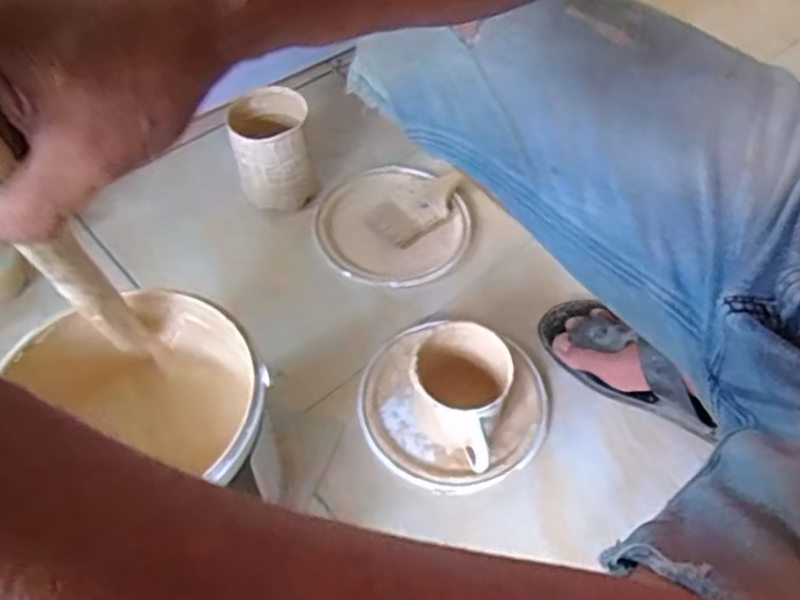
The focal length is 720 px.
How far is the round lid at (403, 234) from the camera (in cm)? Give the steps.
Endpoints: (312, 227), (474, 227)
Real span ≈ 18.7 cm
Span in the image = 474 - 312 = 162 px
Distance from the camera = focal length × real span / span in the image = 720 × 18.7 / 162 = 83.1 cm
